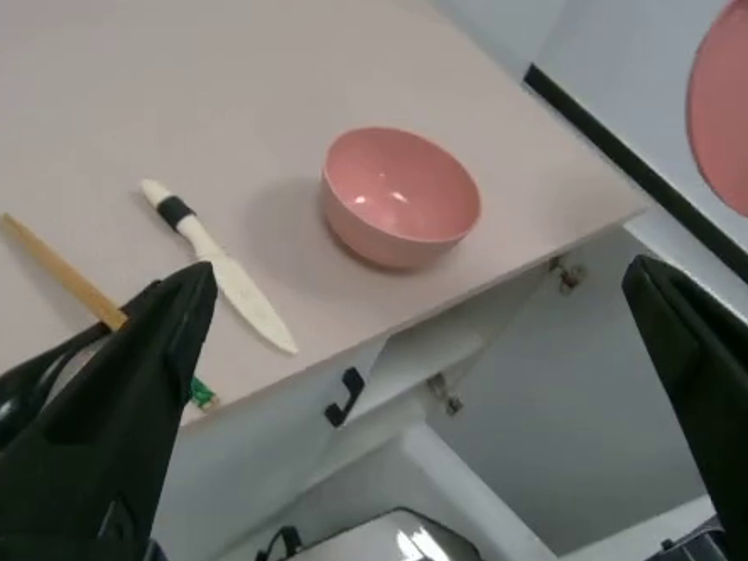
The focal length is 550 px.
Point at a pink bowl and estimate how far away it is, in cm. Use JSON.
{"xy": [399, 188], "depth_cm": 55.4}
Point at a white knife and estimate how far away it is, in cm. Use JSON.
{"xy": [238, 288], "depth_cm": 44.3}
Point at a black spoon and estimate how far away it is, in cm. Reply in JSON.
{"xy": [2, 408], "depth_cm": 32.3}
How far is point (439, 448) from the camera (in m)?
1.30
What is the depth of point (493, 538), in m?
1.25
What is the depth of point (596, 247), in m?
0.76
